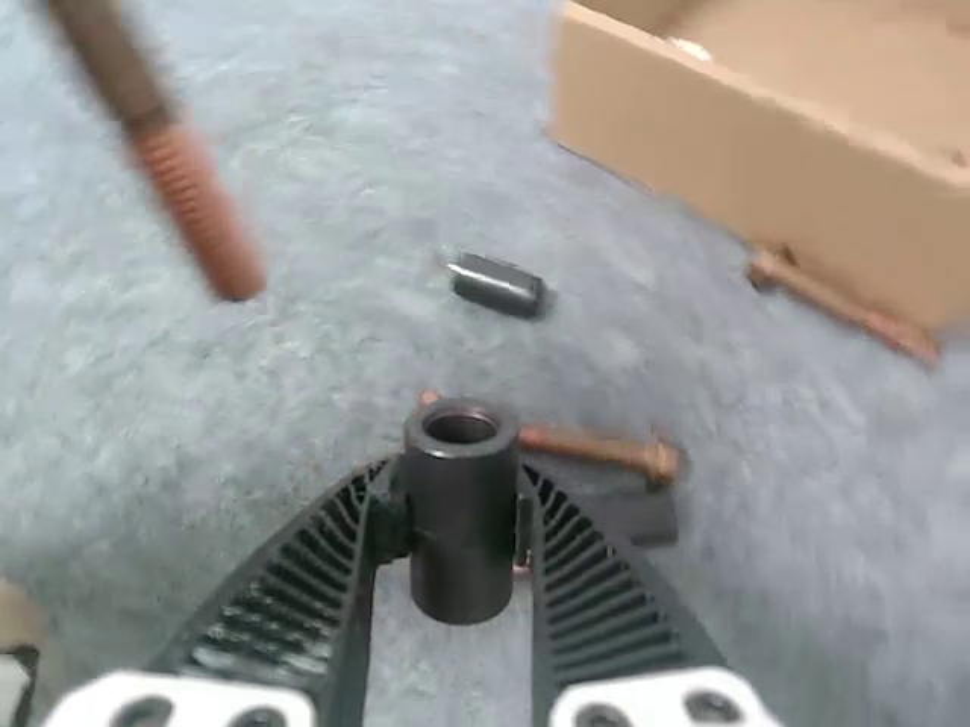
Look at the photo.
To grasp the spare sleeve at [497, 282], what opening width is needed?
0.8 in

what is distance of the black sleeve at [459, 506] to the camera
4.5 in

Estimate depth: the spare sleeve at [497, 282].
10.5 in

